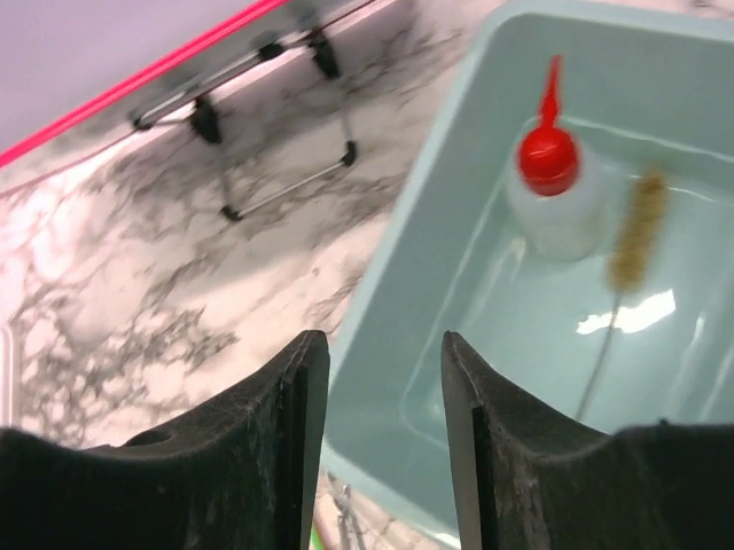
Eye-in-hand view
In 3D, how far are the fingertips from the bristly tan brush at 637,228? Use cm. Digits only.
=> 28.0
Is the red nozzle at 549,173 less than 40 centimetres away from the gripper tips or not?
=> yes
Is the target, the teal bin at 715,29, left or right of where the fingers are?
=> right
